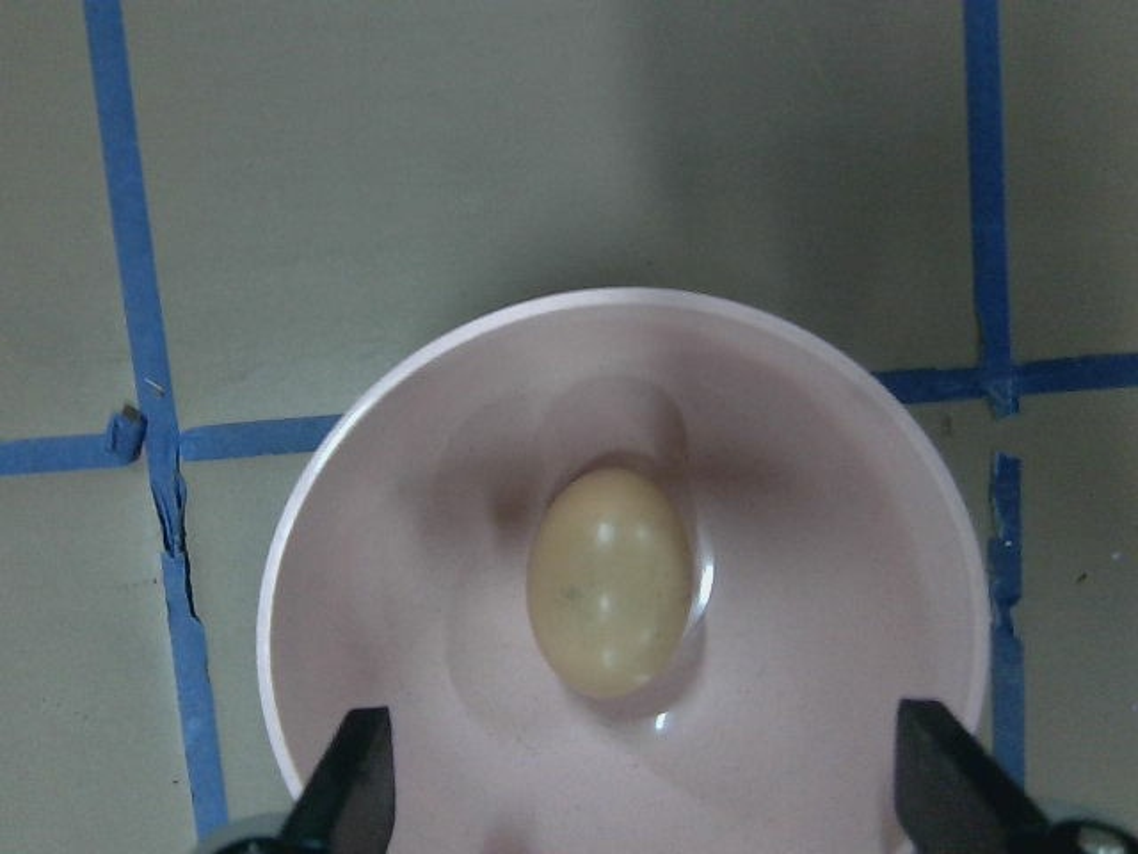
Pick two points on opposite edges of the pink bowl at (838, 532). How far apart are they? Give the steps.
True span ≈ 15.0 cm
Edges: (267, 571), (982, 571)
Apparent span = 982 − 267 = 715 px
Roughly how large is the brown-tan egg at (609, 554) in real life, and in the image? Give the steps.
True span ≈ 5.7 cm
Edges: (609, 468), (609, 698)
Apparent span = 698 − 468 = 230 px
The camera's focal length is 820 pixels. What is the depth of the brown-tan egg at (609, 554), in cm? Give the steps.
Depth = focal length × true span ÷ apparent span = 820 × 5.7 ÷ 230 = 20.3 cm
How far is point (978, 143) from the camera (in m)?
0.21
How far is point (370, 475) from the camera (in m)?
0.18
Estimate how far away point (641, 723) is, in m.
0.22
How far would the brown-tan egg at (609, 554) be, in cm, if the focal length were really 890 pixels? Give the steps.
Depth = focal length × true span ÷ apparent span = 890 × 5.7 ÷ 230 = 22.1 cm
